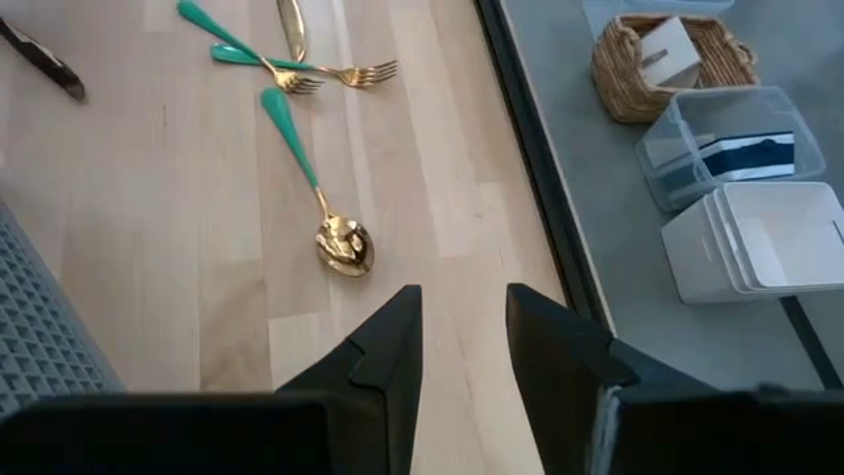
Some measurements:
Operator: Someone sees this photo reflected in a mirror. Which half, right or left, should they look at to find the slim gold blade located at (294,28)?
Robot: right
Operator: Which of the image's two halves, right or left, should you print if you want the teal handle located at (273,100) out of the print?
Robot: right
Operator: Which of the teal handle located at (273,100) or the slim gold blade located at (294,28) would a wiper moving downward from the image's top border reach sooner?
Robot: the slim gold blade
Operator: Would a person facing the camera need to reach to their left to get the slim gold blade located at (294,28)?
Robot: no
